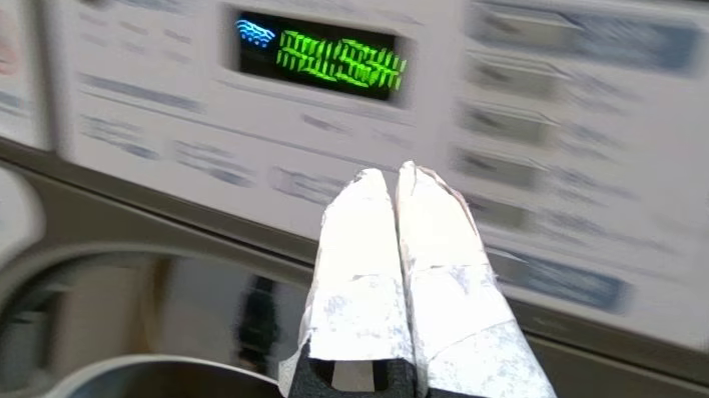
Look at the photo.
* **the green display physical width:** 0.024 metres
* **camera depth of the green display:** 0.245 metres
